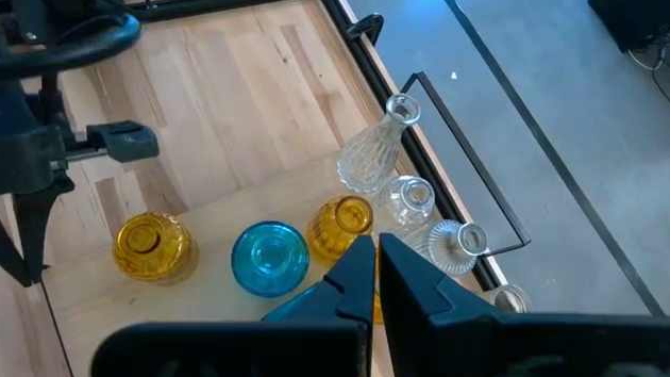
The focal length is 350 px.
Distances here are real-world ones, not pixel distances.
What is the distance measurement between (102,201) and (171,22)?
0.288 metres

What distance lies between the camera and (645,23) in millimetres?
2012

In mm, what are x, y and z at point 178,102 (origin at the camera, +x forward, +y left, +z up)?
(481, 217, 118)

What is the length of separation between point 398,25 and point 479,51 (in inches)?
18.66

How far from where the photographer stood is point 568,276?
151.4 cm

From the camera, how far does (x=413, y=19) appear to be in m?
1.841

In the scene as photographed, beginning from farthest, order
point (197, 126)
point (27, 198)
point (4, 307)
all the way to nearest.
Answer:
point (197, 126) > point (4, 307) > point (27, 198)

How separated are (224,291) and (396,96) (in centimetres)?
26.8

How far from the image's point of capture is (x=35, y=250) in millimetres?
231

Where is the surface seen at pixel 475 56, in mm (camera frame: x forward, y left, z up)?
(1845, -764, 712)

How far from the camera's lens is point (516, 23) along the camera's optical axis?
2011 mm

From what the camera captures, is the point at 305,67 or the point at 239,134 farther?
the point at 305,67

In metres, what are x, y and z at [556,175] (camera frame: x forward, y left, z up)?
(1.693, -1.114, 0.067)

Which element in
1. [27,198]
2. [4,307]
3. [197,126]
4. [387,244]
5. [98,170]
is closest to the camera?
[387,244]

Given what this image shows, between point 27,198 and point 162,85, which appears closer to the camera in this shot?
point 27,198

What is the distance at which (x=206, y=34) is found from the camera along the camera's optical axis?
1.736 feet

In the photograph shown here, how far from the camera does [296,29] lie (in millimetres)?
570

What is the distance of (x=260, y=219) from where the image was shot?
1.325 ft

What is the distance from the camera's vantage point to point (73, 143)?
222 millimetres

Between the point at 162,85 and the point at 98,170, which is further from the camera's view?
the point at 162,85

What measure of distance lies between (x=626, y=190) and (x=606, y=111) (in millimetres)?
482

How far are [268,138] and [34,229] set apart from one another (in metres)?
0.300

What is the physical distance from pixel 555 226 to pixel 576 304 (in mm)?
350
